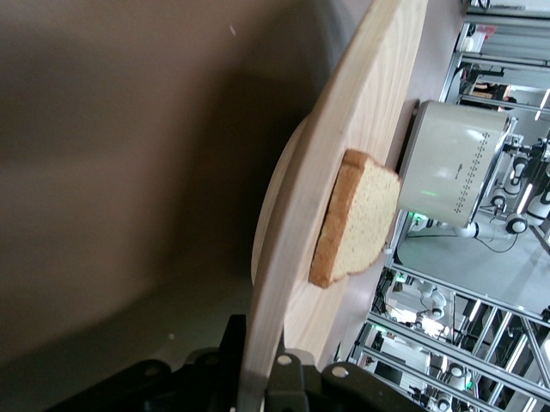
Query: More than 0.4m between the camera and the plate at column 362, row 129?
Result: nope
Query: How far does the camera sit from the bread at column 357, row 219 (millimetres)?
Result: I'd estimate 188mm.
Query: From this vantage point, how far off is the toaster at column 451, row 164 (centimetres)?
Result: It's about 66.7cm away.
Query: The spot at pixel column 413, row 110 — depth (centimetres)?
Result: The camera is 69.6cm from the spot at pixel column 413, row 110.
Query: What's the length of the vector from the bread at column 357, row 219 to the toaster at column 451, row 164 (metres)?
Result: My estimate is 0.576m.
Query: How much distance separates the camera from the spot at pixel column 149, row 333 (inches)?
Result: 5.8in or so.
